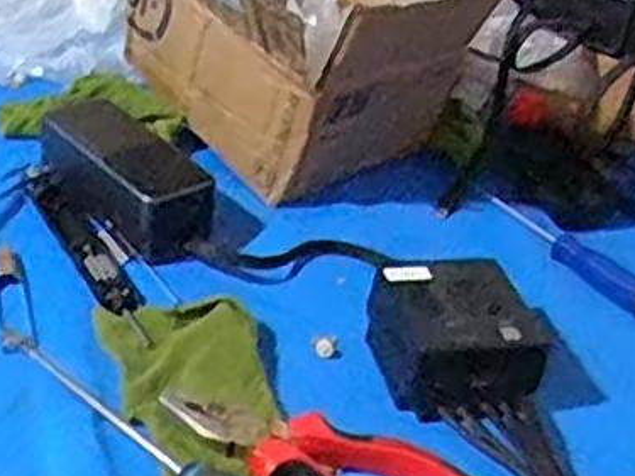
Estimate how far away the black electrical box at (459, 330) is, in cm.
54.9
